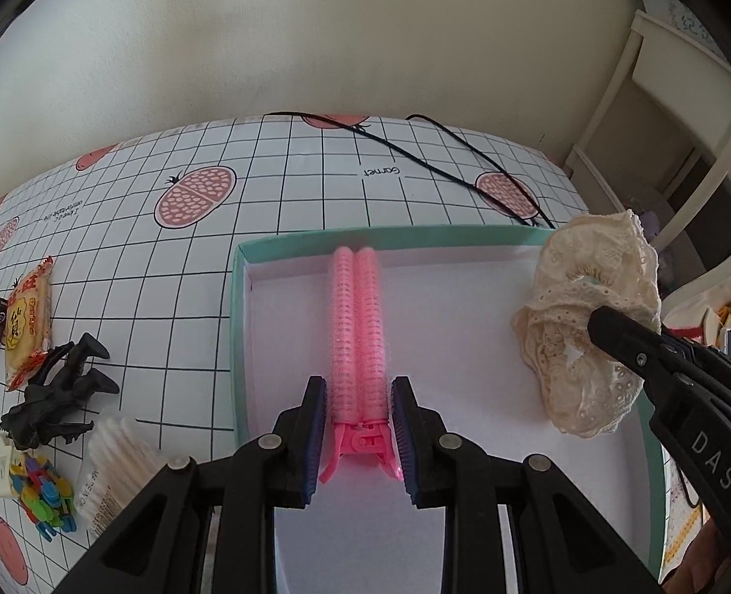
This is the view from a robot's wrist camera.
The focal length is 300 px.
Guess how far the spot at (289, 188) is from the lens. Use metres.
Depth: 0.203 m.
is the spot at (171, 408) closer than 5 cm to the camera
no
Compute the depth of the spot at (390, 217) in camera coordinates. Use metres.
Around 0.199 m.
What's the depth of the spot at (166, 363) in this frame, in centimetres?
The camera is 13.0 cm from the spot at (166, 363).
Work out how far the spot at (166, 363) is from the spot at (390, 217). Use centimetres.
Best guess: 16.5 cm.
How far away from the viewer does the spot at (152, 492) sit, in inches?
1.9 in, roughly.
